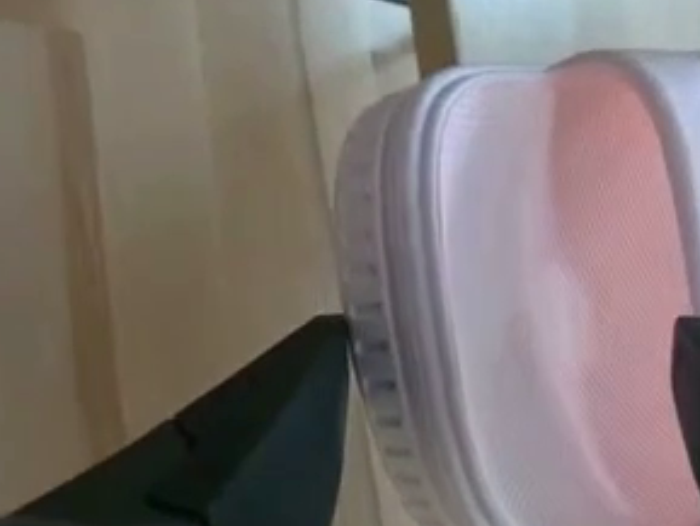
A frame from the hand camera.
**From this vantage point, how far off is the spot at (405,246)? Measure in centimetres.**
Approximately 11.3 centimetres.

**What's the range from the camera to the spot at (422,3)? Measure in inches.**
Its depth is about 7.0 inches.

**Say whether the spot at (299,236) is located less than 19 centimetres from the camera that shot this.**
no

